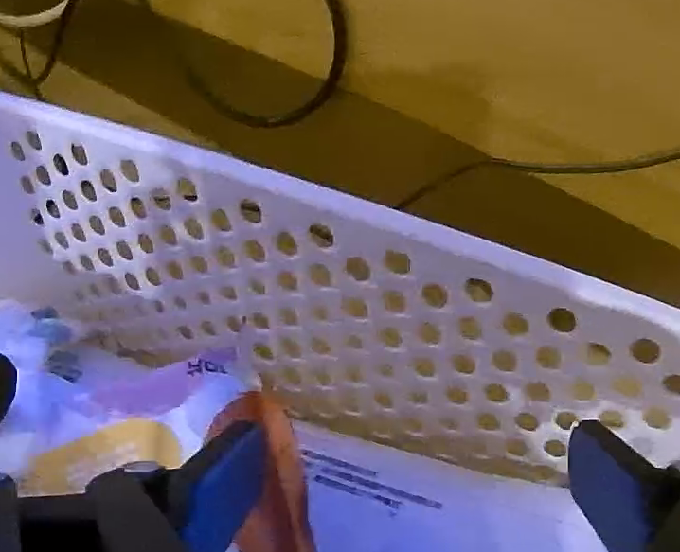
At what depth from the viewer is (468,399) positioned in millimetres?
211

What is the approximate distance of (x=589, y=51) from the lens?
0.248 m

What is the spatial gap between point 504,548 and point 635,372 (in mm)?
70

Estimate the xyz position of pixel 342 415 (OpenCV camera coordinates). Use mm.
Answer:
(0, 49, 244)

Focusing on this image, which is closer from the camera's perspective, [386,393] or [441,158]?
[386,393]

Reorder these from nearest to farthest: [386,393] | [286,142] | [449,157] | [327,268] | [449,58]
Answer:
[327,268] < [386,393] < [449,58] < [449,157] < [286,142]

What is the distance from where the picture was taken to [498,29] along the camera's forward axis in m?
0.269

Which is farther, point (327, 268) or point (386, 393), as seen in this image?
point (386, 393)

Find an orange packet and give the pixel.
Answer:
(281, 491)

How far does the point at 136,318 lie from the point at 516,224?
0.176 m

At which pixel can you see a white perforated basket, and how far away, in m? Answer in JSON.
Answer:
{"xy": [304, 294], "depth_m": 0.216}

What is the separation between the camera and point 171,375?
0.195m

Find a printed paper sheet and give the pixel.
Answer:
[448, 530]

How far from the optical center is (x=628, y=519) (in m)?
0.093

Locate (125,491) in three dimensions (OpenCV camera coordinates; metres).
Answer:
(-0.029, 0.028, 0.087)

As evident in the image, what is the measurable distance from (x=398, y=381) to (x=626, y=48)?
0.147m

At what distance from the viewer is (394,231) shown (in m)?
0.183

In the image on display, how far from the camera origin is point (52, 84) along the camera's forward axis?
0.505 m

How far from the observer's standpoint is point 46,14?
430mm

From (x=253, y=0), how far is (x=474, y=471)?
0.260m
